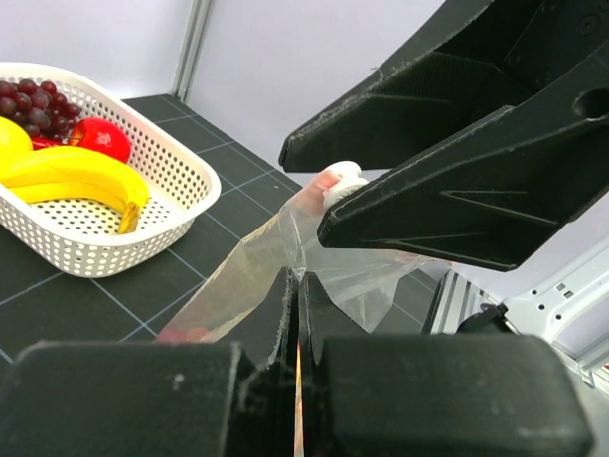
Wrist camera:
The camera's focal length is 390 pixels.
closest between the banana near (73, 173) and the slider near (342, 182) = the slider
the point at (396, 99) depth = 14 centimetres
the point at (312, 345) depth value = 8 centimetres
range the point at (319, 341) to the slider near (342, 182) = 7 centimetres
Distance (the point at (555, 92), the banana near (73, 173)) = 51 centimetres
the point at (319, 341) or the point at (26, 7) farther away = the point at (26, 7)
